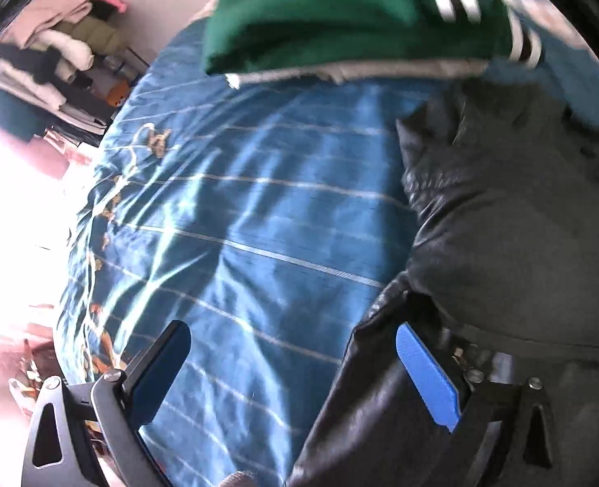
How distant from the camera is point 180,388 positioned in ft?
0.68

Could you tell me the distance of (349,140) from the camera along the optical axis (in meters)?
0.22

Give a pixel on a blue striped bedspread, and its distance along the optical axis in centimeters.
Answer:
(249, 236), 22.6 centimeters

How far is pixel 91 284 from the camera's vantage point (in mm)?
289

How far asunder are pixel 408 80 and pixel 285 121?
0.15 meters

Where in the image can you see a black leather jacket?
(514, 236)

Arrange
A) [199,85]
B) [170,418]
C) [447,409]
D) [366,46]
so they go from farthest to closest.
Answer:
1. [199,85]
2. [170,418]
3. [366,46]
4. [447,409]

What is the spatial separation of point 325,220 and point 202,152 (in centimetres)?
17.9

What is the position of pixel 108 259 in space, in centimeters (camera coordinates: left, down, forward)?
(28.1, 2.3, 28.9)

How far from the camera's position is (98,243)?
0.30 meters

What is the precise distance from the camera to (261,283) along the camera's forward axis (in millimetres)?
210

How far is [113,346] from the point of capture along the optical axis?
0.810 ft

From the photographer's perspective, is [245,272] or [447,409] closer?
[447,409]

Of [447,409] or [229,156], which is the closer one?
[447,409]

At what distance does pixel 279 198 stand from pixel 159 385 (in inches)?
7.25

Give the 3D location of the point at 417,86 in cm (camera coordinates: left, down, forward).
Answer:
(-12.8, -16.8, 20.8)

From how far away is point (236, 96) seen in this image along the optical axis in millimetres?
280

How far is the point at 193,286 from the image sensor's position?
233 mm

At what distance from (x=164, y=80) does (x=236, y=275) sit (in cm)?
42.9
